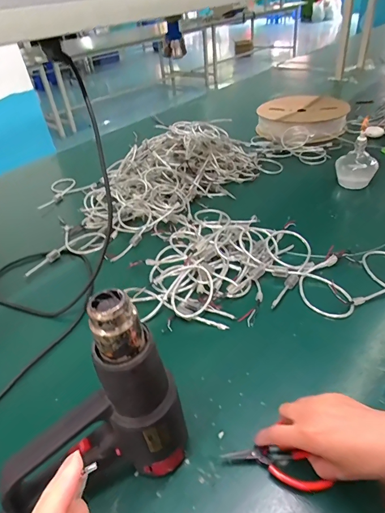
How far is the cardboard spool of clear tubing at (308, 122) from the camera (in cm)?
111.8
